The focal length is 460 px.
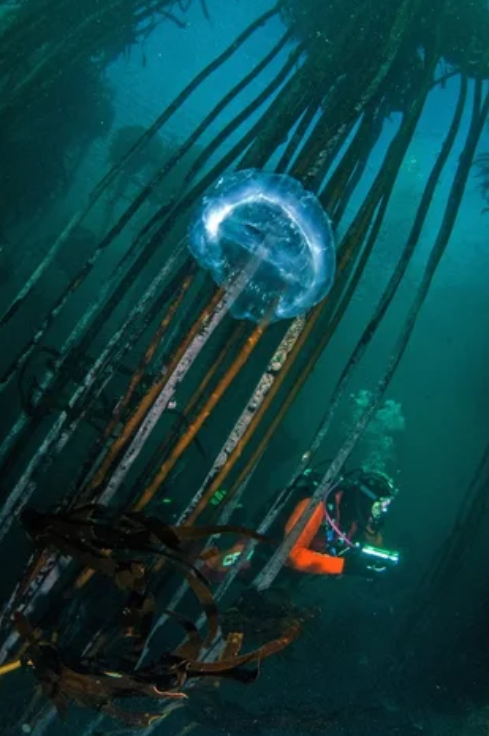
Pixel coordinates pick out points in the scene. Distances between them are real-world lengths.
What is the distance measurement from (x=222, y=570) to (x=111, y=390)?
29.4 feet

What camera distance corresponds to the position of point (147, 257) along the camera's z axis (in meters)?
3.66

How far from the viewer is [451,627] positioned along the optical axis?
8.54m

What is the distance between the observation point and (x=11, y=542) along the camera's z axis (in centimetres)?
766

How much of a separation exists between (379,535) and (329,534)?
0.68 m

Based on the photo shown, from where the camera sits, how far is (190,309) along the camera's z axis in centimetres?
340

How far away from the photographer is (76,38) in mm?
5905

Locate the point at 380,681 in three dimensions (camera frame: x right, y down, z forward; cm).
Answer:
(204, 463, 720)

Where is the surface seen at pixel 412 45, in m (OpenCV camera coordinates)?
(1.77, -3.41, 4.46)

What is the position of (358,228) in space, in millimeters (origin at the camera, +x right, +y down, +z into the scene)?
(739, -906, 2861)

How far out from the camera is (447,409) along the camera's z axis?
24.0 metres

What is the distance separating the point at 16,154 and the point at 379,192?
1205 cm

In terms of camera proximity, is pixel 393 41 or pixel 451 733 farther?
pixel 451 733

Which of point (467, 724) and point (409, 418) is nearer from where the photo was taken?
point (467, 724)

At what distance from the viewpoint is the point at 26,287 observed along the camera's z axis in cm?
384

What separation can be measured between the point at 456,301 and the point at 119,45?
2685 centimetres

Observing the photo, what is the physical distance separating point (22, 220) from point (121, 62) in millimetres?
30009

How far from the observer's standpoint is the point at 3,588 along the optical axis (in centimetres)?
665

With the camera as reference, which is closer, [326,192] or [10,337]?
[326,192]

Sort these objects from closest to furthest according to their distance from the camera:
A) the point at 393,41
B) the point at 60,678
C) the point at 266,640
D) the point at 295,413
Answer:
1. the point at 60,678
2. the point at 393,41
3. the point at 266,640
4. the point at 295,413

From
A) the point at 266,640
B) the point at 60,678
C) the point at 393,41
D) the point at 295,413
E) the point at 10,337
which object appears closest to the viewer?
the point at 60,678

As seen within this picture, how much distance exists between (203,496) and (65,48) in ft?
20.0

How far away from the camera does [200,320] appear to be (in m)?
2.31
